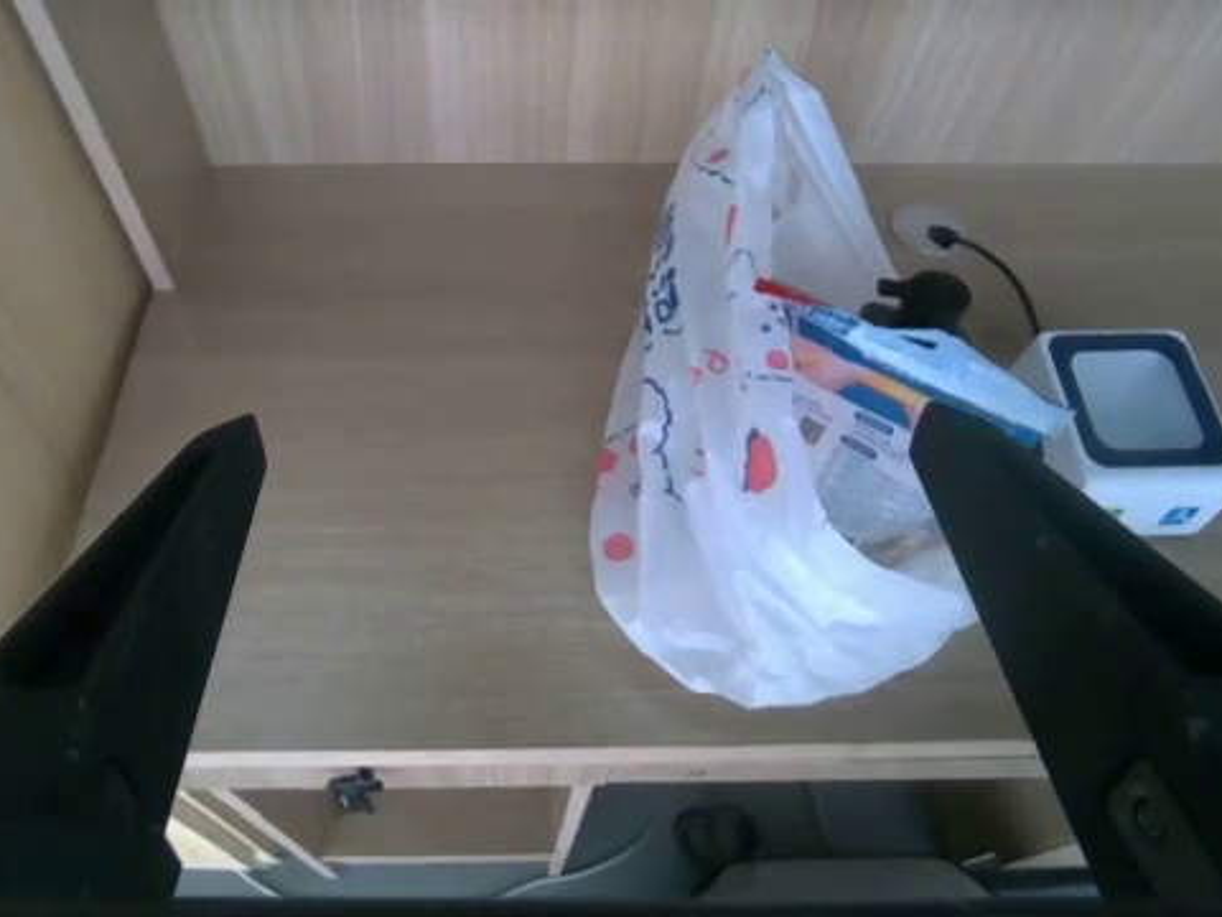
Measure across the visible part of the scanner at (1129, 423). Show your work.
Physical size ≈ 13.3 cm
Edge pixels: (1087, 330), (1180, 536)
Size in pixels = √((1180 - 1087)² + (536 - 330)²) = 226 px
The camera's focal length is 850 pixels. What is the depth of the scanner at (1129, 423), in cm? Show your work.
Depth = focal length · physical size / size in pixels = 850 · 13.3 / 226 = 50.0 cm
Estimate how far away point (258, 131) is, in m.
0.659
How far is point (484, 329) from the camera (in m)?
0.591
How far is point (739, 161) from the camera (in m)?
0.445
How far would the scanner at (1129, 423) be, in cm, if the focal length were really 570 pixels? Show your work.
Depth = focal length · physical size / size in pixels = 570 · 13.3 / 226 = 33.5 cm
